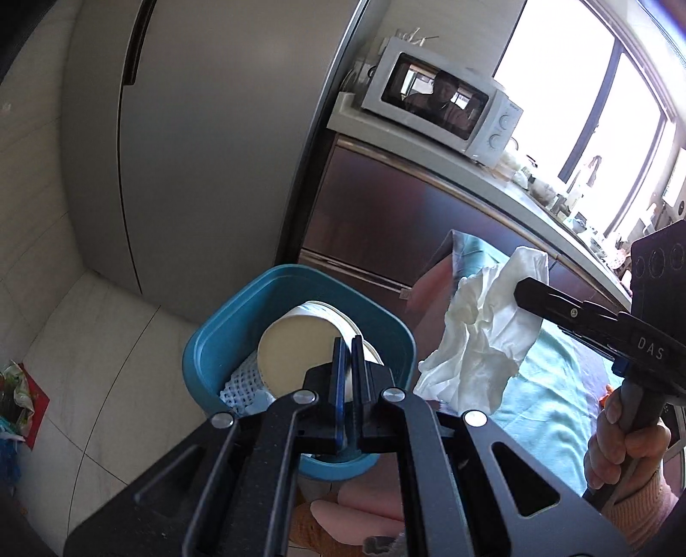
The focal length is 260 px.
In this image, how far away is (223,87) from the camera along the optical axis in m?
0.37

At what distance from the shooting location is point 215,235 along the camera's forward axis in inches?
23.52

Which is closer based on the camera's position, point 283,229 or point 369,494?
point 369,494

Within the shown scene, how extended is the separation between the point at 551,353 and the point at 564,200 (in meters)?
1.14

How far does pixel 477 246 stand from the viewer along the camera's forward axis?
0.42 meters

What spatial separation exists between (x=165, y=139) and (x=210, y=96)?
0.525 feet

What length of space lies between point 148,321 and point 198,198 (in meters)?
0.60

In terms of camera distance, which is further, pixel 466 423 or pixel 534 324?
pixel 534 324

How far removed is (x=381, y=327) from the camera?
0.30 metres

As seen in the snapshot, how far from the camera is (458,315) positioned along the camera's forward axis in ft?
0.49

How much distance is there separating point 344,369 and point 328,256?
2.079 feet

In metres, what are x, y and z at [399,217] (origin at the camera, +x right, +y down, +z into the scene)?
(0.130, -0.146, 0.624)

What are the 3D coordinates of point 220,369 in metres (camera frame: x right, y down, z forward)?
(-0.135, 0.099, 0.249)

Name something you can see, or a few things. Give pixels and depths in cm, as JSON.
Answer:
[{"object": "crumpled white tissue", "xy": [480, 330], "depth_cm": 13.8}, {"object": "white paper cup", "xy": [300, 355], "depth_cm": 13.4}, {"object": "open blue bin", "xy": [223, 325], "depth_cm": 22.9}]

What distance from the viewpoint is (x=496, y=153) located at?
25.96 inches

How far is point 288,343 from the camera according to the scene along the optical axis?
0.14 m

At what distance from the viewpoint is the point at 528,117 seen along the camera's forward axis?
0.89 m

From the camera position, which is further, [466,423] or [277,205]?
[277,205]
